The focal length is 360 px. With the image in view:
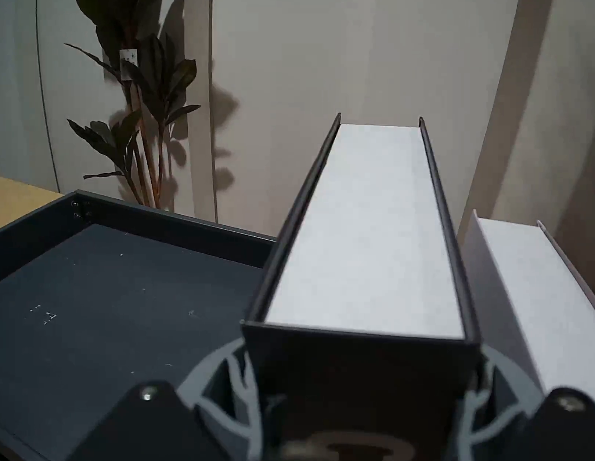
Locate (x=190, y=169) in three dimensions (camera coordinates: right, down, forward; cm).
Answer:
(-52.6, -29.7, 180.5)

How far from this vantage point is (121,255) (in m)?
0.55

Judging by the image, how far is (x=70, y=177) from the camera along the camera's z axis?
7.980 ft

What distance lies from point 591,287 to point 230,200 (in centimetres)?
194.6

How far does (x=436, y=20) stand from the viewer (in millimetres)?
1139

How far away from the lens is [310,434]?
9.4 cm

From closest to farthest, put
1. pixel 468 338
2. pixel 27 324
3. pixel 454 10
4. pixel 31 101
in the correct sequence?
pixel 468 338
pixel 27 324
pixel 454 10
pixel 31 101

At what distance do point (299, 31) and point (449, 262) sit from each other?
166.9 centimetres

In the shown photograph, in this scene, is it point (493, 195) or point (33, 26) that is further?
point (33, 26)

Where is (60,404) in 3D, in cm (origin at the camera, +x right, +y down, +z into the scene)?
(-23.3, 16.5, 33.1)

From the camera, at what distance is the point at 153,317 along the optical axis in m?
0.44

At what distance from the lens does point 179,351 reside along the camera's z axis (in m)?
0.40

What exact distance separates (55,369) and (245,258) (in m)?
0.26

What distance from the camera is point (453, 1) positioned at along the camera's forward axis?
1.09 m

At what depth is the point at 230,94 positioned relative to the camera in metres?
1.76

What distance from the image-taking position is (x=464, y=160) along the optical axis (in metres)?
1.30

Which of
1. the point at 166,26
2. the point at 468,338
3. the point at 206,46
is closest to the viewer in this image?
the point at 468,338

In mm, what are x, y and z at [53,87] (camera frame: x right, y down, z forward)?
(-1522, -869, 2143)

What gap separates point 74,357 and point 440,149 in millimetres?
1307

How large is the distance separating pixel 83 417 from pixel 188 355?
0.12 m

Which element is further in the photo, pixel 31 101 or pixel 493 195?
pixel 31 101

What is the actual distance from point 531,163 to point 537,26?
1.842 ft

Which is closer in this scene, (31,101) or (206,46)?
(206,46)
